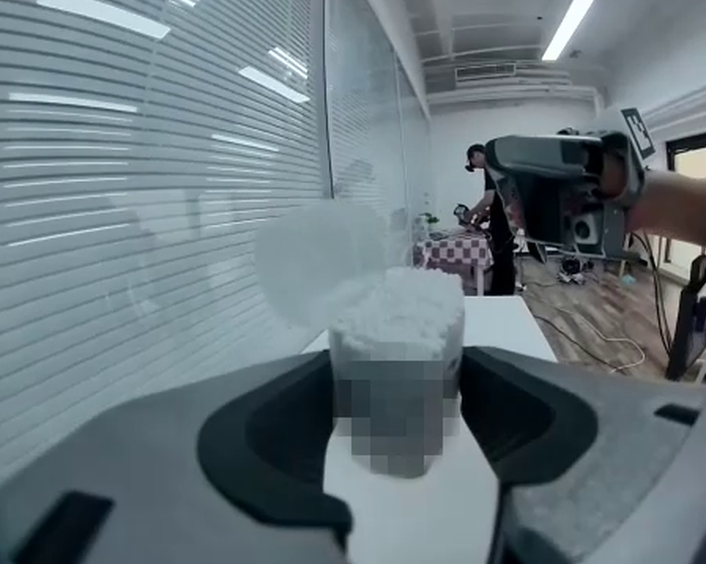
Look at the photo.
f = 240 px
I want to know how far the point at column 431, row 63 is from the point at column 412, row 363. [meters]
My estimate is 4.0 meters.
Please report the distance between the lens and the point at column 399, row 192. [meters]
The camera is 1.5 meters from the point at column 399, row 192.
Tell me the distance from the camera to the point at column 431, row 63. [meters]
2.4 meters or so.
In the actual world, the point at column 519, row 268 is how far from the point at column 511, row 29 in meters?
~3.4 meters
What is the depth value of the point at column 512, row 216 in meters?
Depth: 0.2 meters.
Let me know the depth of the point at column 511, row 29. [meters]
It's 1.5 meters away.
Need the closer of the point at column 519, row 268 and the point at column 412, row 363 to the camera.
I'd say the point at column 412, row 363.
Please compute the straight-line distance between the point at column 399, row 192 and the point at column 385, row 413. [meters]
Looks like 1.6 meters.
